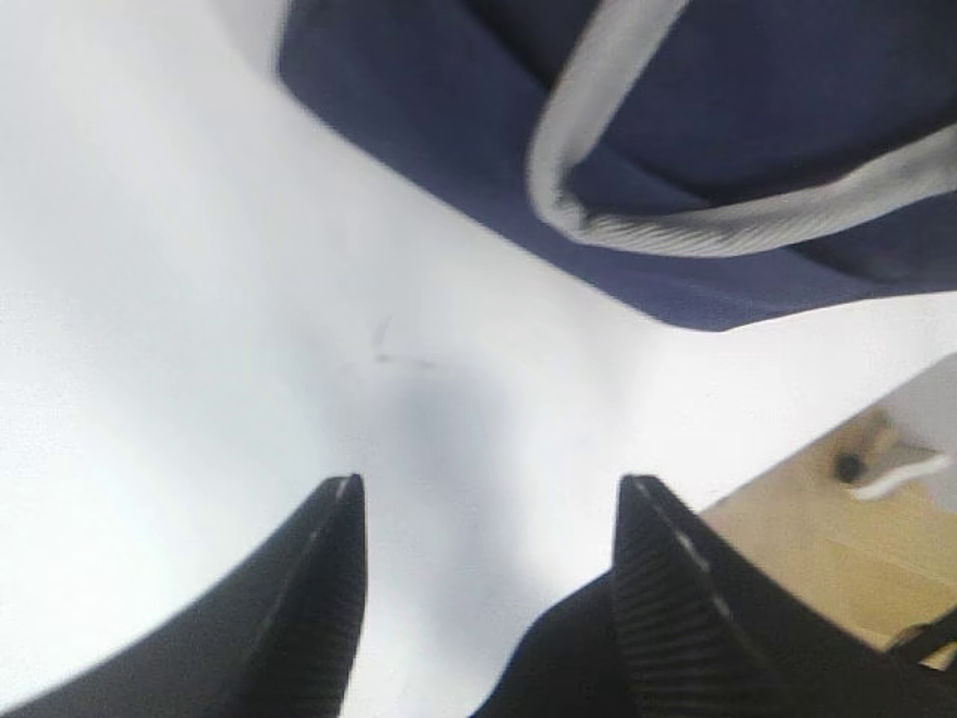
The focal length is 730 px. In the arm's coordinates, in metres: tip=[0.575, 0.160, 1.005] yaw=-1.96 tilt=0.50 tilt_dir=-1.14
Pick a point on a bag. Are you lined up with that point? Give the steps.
Bag: pixel (742, 163)
Where the gripper would land: (310, 401)
Offset right in the picture ≈ 0.114 m
Offset up in the picture ≈ 0.086 m
Picture right, in the arm's axes = (cos(yaw), sin(yaw)) = (cos(-1.96), sin(-1.96)) = (-0.379, -0.925)
Picture up, in the arm's axes = (-sin(yaw), cos(yaw)) = (0.925, -0.379)
Move = offset right × picture right + offset up × picture up = 0.114 × (-0.379, -0.925) + 0.086 × (0.925, -0.379) = (0.036, -0.138) m
New position = tip + move = (0.575, 0.160) + (0.036, -0.138) = (0.611, 0.022) m
Distance to move = √(0.036² + (-0.138)²) = 0.143 m
Lined up (within 0.02 m)? 0.143 ≥ 0.02, so no
